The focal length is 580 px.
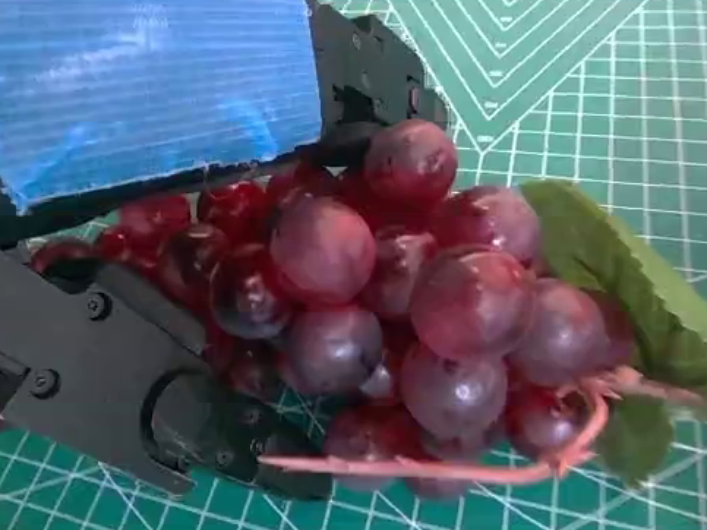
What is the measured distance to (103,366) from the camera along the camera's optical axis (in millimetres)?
82

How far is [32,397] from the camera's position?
7.5cm

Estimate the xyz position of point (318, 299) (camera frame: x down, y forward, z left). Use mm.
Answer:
(6, 98, 6)

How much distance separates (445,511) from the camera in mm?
126

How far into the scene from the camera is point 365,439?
10.6cm

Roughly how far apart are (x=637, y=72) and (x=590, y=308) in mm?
139

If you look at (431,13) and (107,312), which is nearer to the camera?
(107,312)

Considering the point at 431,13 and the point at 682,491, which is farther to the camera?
the point at 431,13

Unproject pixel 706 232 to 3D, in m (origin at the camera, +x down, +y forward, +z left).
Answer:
(-0.009, 0.160, -0.096)

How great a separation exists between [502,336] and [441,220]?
2.9 cm

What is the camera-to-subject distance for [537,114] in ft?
0.644

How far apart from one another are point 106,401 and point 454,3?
22.3cm

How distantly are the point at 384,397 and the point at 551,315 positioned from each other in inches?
1.32

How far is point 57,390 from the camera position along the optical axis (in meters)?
0.077

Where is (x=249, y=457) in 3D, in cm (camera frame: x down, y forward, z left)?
(3.3, 9.8, 1.8)

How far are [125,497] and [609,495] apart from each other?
0.111 m

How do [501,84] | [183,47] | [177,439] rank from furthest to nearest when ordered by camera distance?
[501,84], [177,439], [183,47]

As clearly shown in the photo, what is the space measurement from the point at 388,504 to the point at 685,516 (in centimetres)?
6.1

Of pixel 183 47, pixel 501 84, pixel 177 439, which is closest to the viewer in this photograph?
pixel 183 47

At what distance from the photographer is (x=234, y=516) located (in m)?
0.130

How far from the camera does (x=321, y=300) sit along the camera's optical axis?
0.099 meters

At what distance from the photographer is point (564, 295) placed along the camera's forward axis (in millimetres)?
100

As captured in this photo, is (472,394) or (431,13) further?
(431,13)
